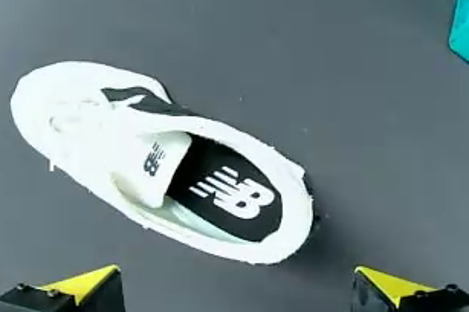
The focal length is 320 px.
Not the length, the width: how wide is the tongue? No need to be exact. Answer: 4 centimeters
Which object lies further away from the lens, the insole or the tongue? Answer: The insole
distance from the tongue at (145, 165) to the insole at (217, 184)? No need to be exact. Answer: 6 centimeters
